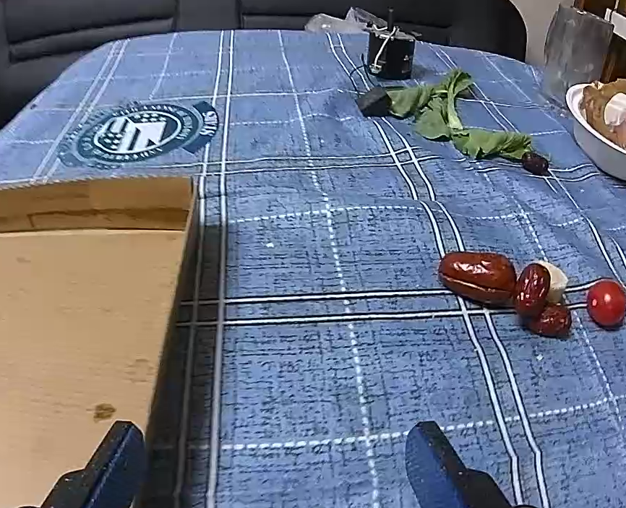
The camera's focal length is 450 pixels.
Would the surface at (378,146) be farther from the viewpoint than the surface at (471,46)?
no

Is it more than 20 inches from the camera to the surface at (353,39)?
yes

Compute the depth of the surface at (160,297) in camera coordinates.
About 9.5 inches.

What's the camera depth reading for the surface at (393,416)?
Looks like 7.9 inches.

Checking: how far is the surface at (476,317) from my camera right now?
About 9.8 inches from the camera.

